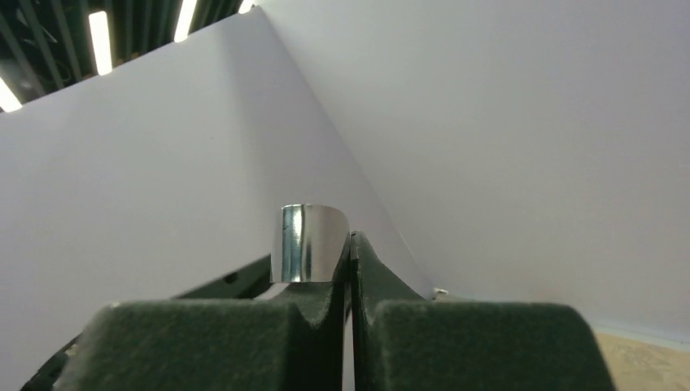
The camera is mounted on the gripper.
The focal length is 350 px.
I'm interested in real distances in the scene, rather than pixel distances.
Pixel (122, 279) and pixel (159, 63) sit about 17 inches from each other.
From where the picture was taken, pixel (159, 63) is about 29 inches away.
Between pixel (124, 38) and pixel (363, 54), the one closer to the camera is pixel (363, 54).
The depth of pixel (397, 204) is 38 inches.
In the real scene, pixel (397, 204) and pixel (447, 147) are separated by 11 inches, point to point.
